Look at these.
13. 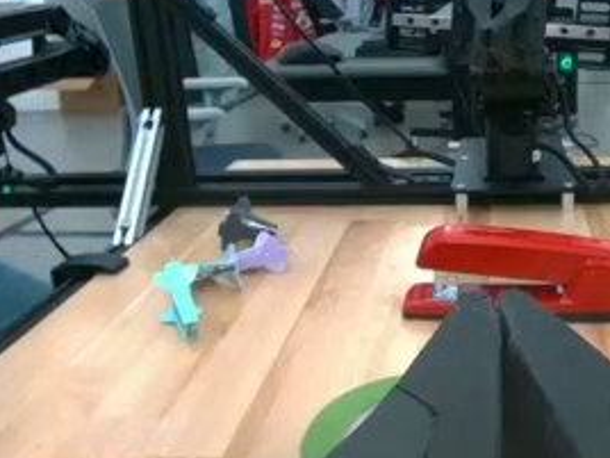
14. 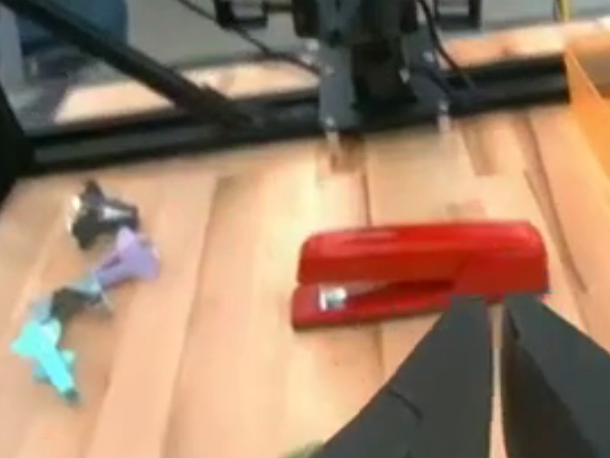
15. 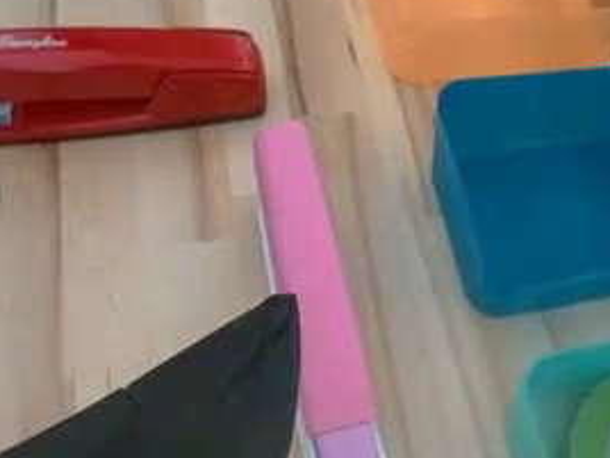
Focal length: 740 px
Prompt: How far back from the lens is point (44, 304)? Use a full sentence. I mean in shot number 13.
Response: Point (44, 304) appears at a camera distance of 62.7 centimeters.

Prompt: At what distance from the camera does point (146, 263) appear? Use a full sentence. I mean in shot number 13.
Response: Point (146, 263) lies at roughly 68.8 centimeters from the camera.

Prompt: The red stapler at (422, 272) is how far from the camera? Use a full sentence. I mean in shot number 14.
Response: The range from the camera to the red stapler at (422, 272) is 49.5 centimeters.

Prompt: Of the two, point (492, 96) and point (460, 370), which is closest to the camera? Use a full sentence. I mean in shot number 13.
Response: Between point (492, 96) and point (460, 370), the one more in the foreground is point (460, 370).

